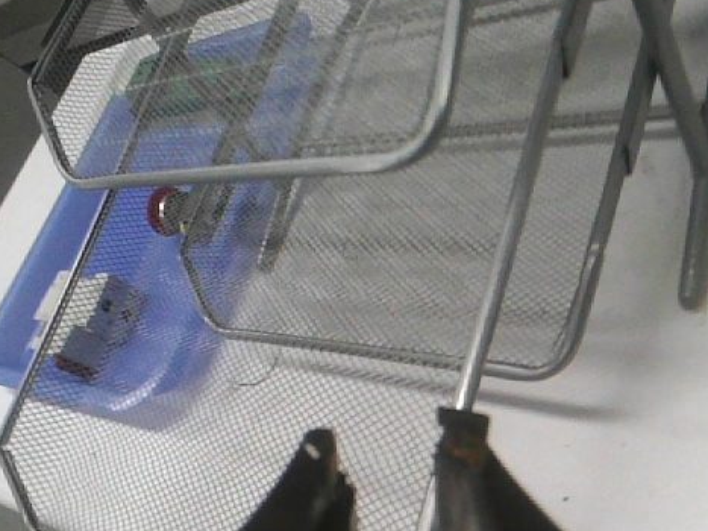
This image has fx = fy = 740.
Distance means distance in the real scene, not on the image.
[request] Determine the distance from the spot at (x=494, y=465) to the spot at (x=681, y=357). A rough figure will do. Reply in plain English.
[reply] From the spot at (x=494, y=465) to the spot at (x=681, y=357) it is 25cm.
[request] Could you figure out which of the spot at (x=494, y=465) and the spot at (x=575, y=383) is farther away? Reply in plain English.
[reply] Measured from the camera, the farther of the spot at (x=494, y=465) and the spot at (x=575, y=383) is the spot at (x=575, y=383).
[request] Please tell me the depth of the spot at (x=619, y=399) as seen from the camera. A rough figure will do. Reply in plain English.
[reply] The spot at (x=619, y=399) is at a depth of 32cm.
